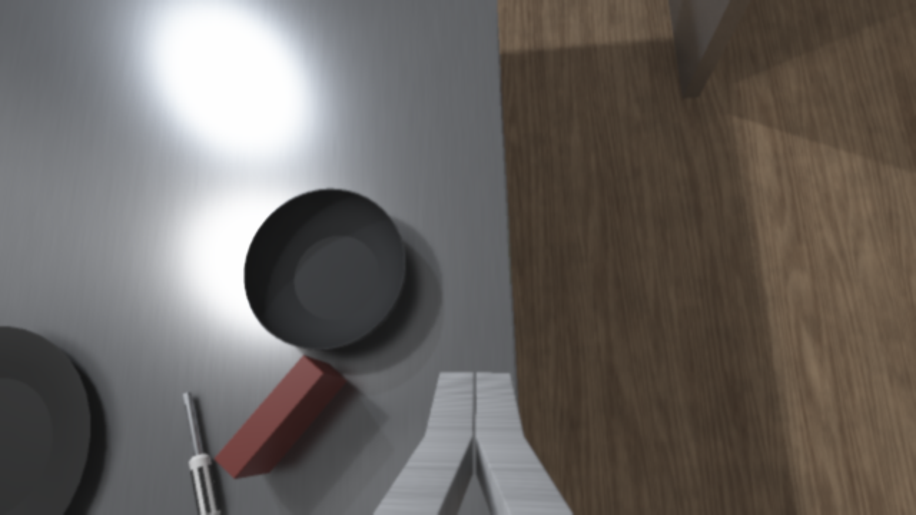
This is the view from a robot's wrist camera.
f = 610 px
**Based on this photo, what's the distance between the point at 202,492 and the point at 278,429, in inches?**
4.2

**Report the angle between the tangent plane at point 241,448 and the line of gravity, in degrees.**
90

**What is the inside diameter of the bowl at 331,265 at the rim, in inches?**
5.6

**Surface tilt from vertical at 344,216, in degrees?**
53

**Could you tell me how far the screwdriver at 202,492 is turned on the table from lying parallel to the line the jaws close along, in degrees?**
71

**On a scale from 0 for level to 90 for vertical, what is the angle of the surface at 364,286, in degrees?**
0

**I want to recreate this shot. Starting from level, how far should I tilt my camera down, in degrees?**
73

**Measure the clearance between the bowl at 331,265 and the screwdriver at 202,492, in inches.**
3.7

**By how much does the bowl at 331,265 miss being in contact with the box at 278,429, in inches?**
0.3

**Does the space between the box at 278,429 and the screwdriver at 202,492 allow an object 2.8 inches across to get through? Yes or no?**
no

